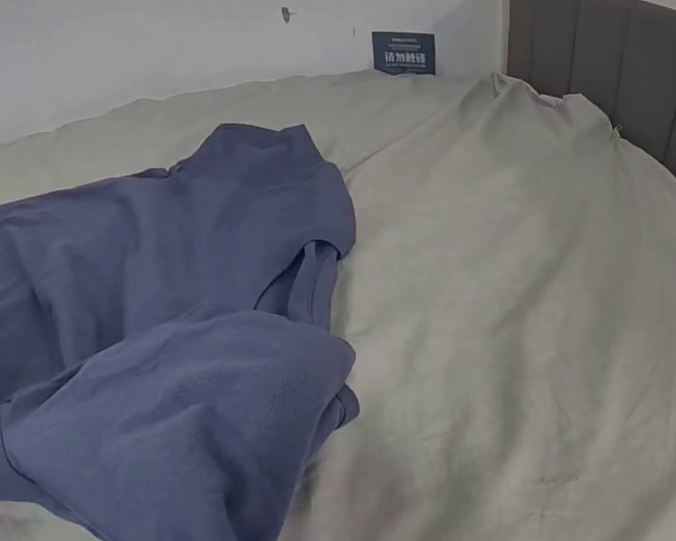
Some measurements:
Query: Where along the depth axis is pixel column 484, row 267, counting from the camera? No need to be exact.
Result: About 36 cm.
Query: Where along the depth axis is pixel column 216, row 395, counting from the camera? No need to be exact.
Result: About 12 cm.
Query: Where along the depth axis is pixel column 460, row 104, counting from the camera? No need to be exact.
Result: About 72 cm.
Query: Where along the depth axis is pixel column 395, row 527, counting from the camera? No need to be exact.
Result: About 19 cm.
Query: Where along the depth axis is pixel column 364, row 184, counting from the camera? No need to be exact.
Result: About 46 cm.
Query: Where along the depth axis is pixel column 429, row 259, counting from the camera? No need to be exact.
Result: About 37 cm.
